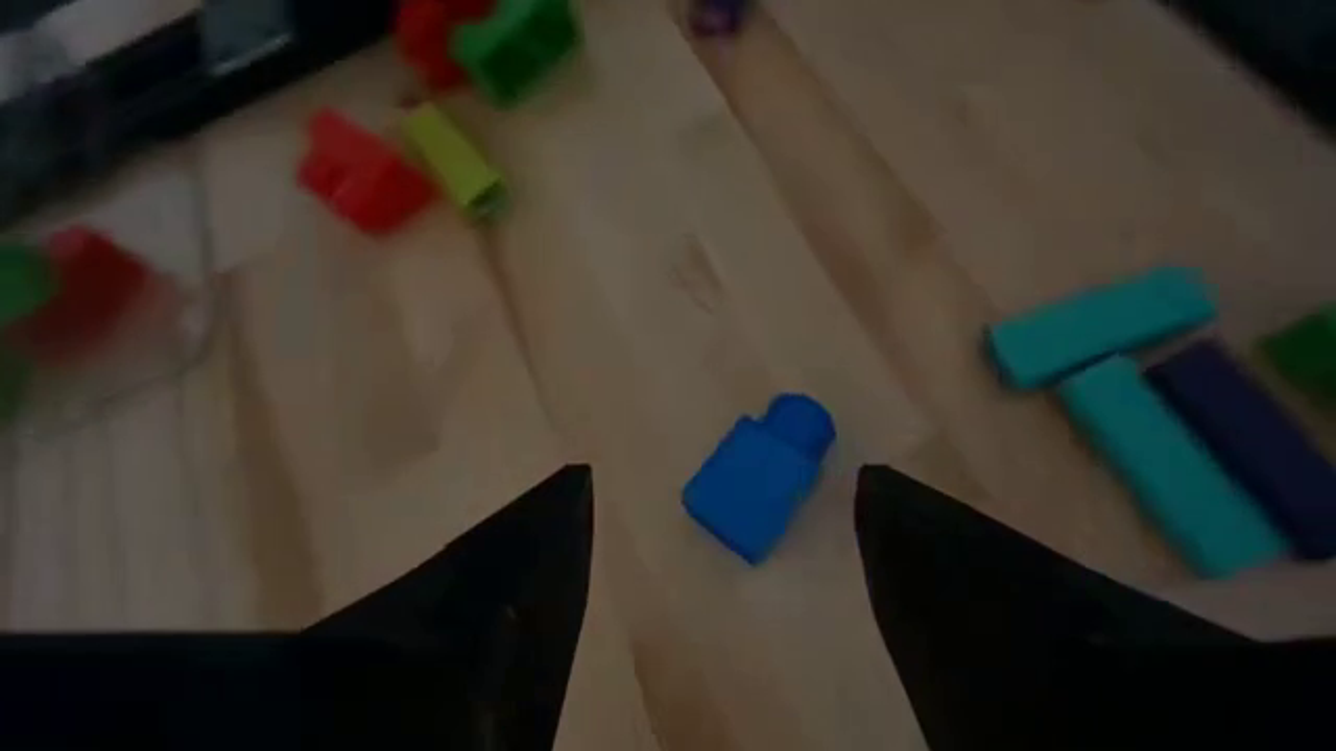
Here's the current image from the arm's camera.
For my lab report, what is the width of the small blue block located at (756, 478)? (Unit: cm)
The real width of the small blue block located at (756, 478) is roughly 3.5cm.
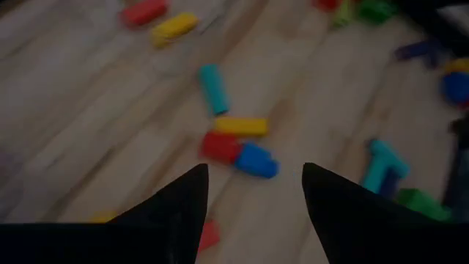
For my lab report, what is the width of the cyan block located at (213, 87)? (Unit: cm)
The real width of the cyan block located at (213, 87) is roughly 3.3cm.
